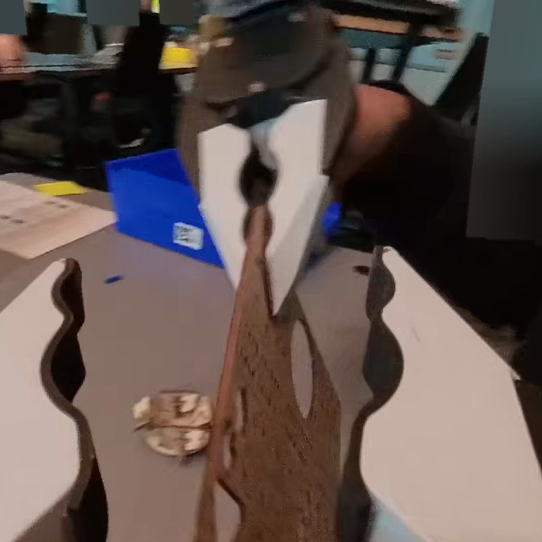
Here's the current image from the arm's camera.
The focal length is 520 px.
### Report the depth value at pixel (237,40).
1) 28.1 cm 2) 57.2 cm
1

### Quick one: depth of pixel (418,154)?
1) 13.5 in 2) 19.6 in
1

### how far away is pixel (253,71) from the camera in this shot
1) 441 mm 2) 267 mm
2

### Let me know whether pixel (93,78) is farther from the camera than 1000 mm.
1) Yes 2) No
1

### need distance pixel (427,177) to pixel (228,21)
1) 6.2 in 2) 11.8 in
1

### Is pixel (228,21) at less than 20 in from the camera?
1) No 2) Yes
2

